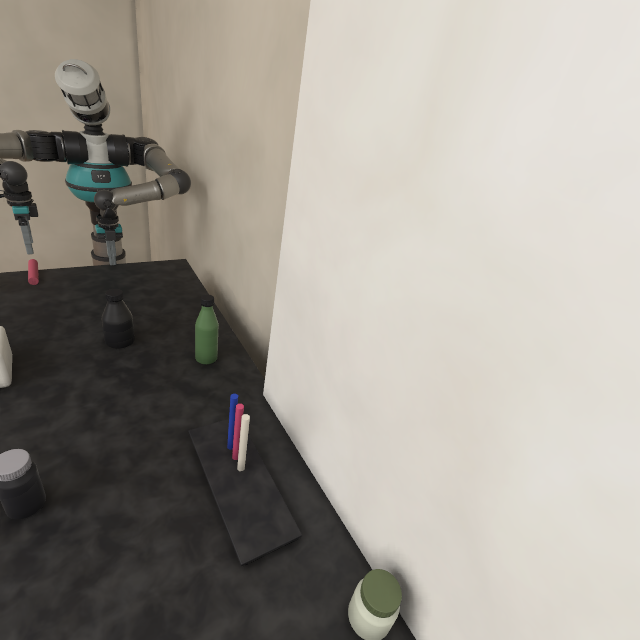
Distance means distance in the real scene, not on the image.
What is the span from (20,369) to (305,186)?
0.843 metres

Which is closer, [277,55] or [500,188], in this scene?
[500,188]

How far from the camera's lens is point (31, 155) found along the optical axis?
143.3 cm

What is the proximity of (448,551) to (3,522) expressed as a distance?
73.3 cm

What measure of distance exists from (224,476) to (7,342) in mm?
643

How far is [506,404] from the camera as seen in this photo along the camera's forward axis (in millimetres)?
436

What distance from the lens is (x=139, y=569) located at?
662mm

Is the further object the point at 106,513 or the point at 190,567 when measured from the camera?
the point at 106,513

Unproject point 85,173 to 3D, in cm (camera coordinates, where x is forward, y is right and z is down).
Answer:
(154.7, -90.4, -56.5)

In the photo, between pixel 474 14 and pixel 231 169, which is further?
pixel 231 169

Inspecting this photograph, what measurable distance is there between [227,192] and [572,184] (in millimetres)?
1236

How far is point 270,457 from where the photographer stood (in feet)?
2.924

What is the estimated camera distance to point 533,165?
1.221 feet

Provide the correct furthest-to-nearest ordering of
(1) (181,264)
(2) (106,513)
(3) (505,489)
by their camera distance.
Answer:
(1) (181,264)
(2) (106,513)
(3) (505,489)

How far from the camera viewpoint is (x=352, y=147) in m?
0.590

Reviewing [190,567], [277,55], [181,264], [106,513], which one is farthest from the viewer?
[181,264]

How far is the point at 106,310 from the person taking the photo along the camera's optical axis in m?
1.061

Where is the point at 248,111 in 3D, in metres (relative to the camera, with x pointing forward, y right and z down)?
(1.164, -0.208, -0.605)

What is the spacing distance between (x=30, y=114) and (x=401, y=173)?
2.500 metres

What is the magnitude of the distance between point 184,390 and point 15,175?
0.829 m

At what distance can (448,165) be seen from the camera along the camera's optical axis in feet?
1.483

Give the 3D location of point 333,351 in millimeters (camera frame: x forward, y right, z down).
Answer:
(722, 24, 57)

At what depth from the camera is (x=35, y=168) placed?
7.492 ft
